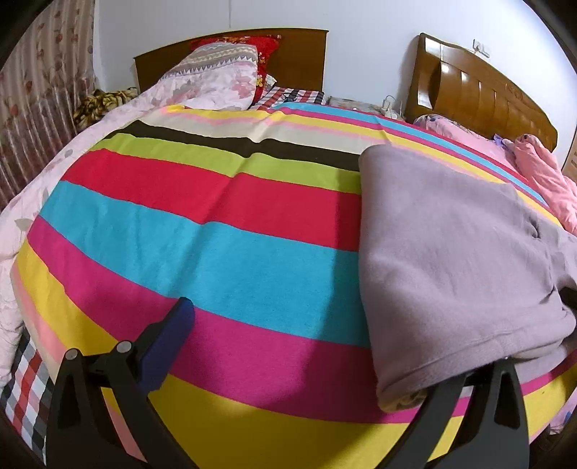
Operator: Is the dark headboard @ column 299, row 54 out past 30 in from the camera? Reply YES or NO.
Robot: YES.
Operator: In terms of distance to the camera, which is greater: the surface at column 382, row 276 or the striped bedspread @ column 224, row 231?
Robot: The striped bedspread @ column 224, row 231.
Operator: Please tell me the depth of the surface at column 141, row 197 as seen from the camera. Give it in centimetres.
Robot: 17.3 cm.
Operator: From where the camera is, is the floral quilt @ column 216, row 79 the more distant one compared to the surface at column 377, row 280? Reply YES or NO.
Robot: YES.
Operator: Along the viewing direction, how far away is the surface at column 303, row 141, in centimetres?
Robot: 26.1 cm.
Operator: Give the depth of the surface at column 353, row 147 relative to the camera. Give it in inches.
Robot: 10.3 in.
